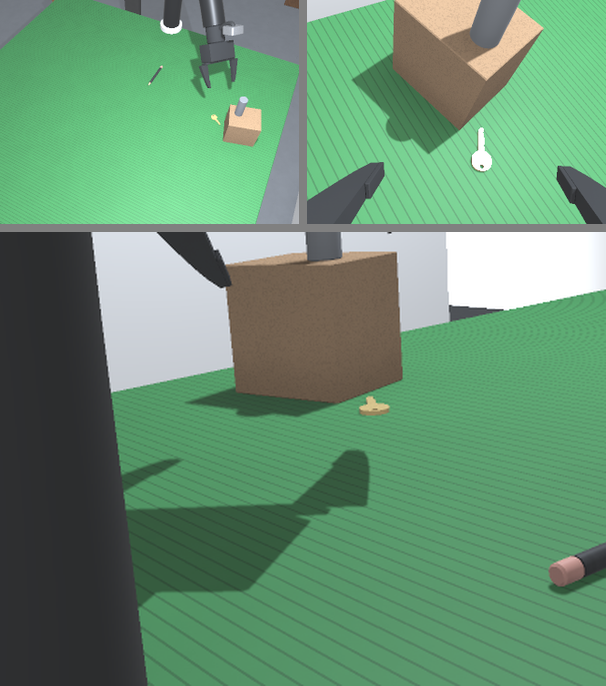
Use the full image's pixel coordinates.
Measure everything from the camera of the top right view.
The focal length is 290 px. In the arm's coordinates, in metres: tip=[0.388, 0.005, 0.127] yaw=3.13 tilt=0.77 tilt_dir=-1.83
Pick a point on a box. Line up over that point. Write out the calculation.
Box: at (450, 48)
Spot straight below the gripper: (440, 203)
Error right in the picture ≈ -0.012 m (as if seen from straight overhead; perspective puts the point's pixel right of the landing spot)
Error up in the picture ≈ 0.091 m
Picture right, in the arm's axes = (cos(yaw), sin(yaw)) = (cos(3.13), sin(3.13)) = (-1.000, 0.012)
Picture up, in the arm's axes = (-sin(yaw), cos(yaw)) = (-0.012, -1.000)
Move = error right · picture right + error up · picture up = -0.012 · (-1.000, 0.012) + 0.091 · (-0.012, -1.000) = (0.011, -0.091) m
Target = tip + move = (0.388, 0.005) + (0.011, -0.091) = (0.399, -0.086) m
Distance to move = √(0.011² + (-0.091)²) = 0.092 m
Lined up before the move (within 0.02 m)? 0.092 ≥ 0.02, so no
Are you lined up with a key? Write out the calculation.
Key: at (481, 155)
Spot straight below the gripper: (440, 203)
Error right in the picture ≈ 0.035 m
Error up in the picture ≈ 0.045 m
Picture right, in the arm's axes = (cos(yaw), sin(yaw)) = (cos(3.13), sin(3.13)) = (-1.000, 0.012)
Picture up, in the arm's axes = (-sin(yaw), cos(yaw)) = (-0.012, -1.000)
Move = error right · picture right + error up · picture up = 0.035 · (-1.000, 0.012) + 0.045 · (-0.012, -1.000) = (-0.036, -0.045) m
Target = tip + move = (0.388, 0.005) + (-0.036, -0.045) = (0.352, -0.040) m
Distance to move = √((-0.036)² + (-0.045)²) = 0.058 m
Lined up (within 0.02 m)? 0.058 ≥ 0.02, so no
